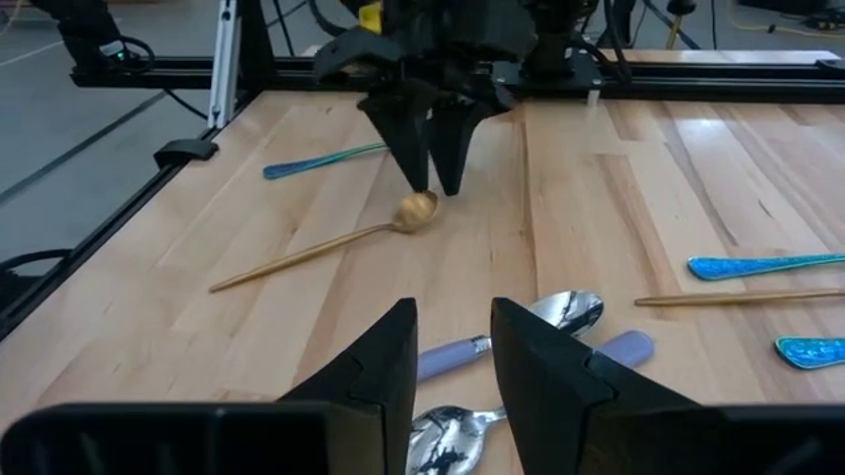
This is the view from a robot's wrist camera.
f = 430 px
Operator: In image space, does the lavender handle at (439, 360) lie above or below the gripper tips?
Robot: below
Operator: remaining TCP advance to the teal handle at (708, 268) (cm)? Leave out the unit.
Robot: 17.0
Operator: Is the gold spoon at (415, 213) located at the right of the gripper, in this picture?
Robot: nope
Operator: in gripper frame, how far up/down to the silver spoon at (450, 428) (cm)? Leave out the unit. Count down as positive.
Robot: 10.4
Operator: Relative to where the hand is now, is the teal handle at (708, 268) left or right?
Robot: right
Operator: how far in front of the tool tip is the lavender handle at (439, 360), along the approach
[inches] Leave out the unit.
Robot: 4.1
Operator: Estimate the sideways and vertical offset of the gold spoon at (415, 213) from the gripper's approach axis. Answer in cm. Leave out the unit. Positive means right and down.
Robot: -1.4, 4.1
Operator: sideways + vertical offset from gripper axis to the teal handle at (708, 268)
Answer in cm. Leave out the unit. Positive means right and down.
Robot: 18.7, 6.5
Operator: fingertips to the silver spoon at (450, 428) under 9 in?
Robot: yep
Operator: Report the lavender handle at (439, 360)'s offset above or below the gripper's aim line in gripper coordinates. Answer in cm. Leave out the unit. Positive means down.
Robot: 9.2
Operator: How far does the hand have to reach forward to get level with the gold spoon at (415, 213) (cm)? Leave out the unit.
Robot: 22.0
